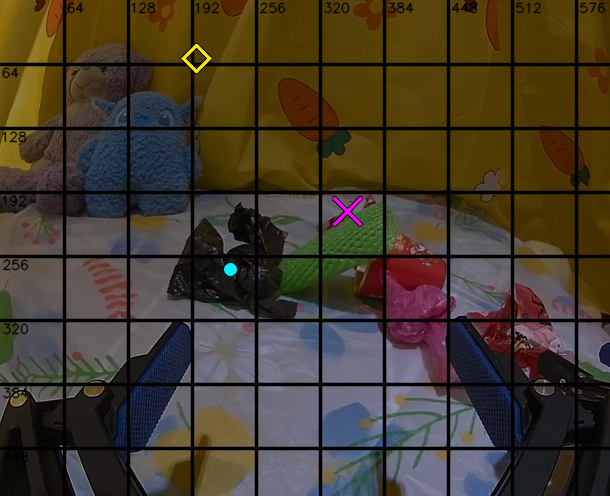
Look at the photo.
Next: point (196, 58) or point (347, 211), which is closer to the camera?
point (347, 211)
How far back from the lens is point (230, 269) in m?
0.272 metres
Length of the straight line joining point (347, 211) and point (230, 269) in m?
0.163 metres
